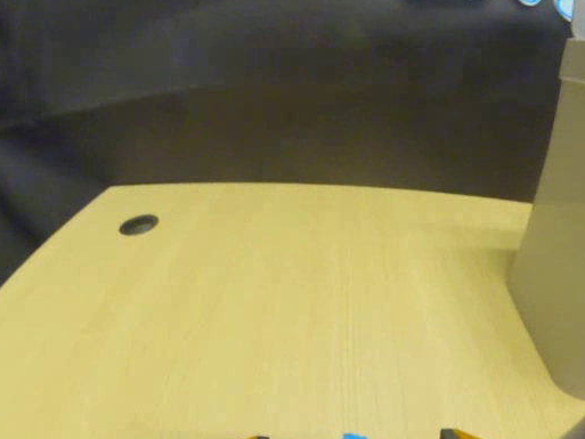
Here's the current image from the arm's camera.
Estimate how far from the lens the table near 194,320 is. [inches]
approx. 12.2 inches
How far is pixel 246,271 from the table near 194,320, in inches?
approx. 3.5 inches
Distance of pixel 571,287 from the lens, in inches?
approx. 9.0 inches
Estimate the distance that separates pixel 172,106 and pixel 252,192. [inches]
approx. 8.1 inches
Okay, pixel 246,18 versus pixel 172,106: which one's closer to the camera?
pixel 246,18
